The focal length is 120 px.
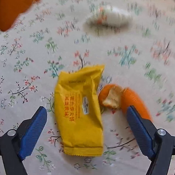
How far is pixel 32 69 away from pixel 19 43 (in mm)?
109

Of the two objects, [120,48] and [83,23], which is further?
[83,23]

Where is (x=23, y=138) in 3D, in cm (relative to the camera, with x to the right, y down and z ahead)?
(-4.5, 3.7, 7.2)

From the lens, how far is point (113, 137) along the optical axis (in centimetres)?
15.8

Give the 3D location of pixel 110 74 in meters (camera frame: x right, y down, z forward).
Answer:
(0.036, -0.020, 0.189)

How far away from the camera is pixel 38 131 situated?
0.096m

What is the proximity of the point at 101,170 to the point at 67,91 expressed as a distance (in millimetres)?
129

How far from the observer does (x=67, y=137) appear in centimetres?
15.3

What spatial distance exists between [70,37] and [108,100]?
0.494ft

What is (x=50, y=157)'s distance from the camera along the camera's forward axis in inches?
6.39

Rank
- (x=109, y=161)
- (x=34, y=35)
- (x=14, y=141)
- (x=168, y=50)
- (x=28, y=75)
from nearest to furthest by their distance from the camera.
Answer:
(x=14, y=141)
(x=109, y=161)
(x=168, y=50)
(x=28, y=75)
(x=34, y=35)

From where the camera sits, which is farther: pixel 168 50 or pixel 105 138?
pixel 168 50

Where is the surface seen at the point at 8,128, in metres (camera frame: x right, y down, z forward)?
(-0.153, 0.083, 0.192)

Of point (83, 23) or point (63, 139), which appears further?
point (83, 23)

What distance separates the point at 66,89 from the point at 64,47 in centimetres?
9.4

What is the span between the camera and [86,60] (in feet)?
0.676

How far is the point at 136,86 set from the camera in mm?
174

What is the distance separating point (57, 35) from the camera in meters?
0.242

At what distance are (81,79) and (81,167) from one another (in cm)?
13.2

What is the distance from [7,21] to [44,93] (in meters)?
0.135

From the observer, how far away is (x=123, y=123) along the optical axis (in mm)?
161

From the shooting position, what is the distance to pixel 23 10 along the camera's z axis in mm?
93

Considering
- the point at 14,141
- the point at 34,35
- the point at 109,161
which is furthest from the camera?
the point at 34,35
